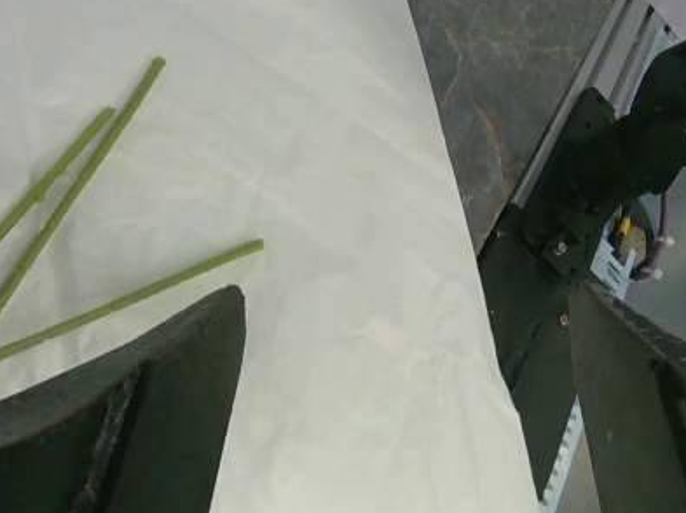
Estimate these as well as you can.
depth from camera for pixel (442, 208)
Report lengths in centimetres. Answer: Roughly 45.9 centimetres from the viewpoint.
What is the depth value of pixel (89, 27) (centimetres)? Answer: Looks like 36.7 centimetres.
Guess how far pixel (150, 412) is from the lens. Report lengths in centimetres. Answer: It's about 10.0 centimetres away.
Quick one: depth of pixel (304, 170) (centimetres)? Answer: The depth is 41.4 centimetres.
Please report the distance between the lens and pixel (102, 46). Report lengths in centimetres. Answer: Its depth is about 36.8 centimetres.
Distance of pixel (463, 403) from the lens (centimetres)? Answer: Estimated at 41.9 centimetres.
